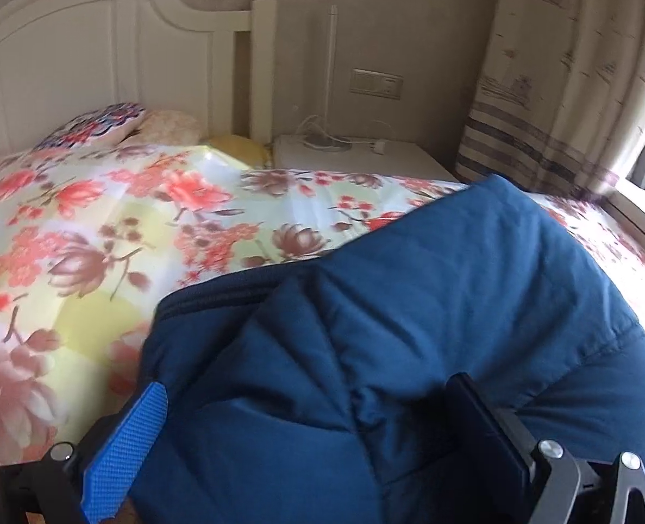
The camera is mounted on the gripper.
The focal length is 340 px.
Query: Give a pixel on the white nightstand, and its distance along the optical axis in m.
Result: (359, 158), 0.931 meters
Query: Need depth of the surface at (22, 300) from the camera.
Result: about 0.154 meters
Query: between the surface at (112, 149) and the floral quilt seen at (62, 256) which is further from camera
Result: the surface at (112, 149)
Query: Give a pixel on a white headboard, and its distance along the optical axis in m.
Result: (88, 39), 0.686 meters
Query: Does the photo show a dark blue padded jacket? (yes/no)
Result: yes
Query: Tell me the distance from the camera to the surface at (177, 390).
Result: about 0.110 meters
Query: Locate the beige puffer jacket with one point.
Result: not visible
